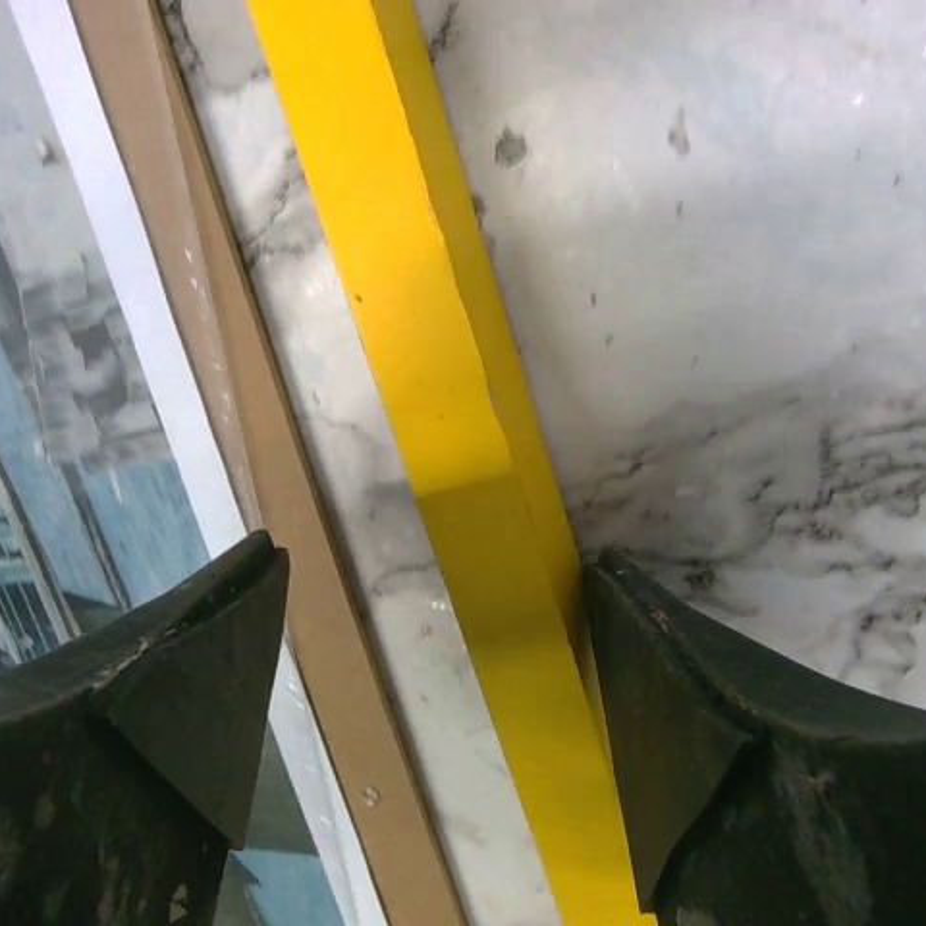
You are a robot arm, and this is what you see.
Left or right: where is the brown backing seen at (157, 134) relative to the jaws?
Left.

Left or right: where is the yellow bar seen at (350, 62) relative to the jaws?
Left.

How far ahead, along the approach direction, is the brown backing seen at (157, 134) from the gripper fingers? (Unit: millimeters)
66 millimeters.

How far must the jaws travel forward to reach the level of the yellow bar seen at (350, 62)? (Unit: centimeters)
4.2 centimeters.

